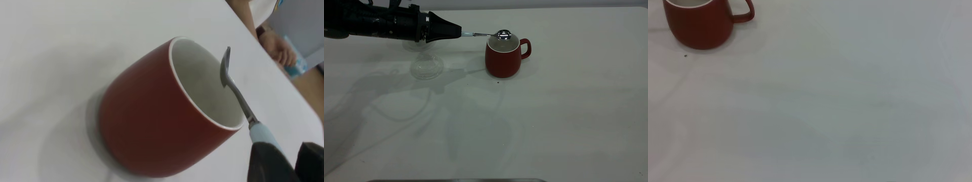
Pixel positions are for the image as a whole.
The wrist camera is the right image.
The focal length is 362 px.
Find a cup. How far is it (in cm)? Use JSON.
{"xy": [698, 13], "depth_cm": 49.8}
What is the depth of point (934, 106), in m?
0.55
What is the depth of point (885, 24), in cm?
62.4
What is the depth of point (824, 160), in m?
0.49
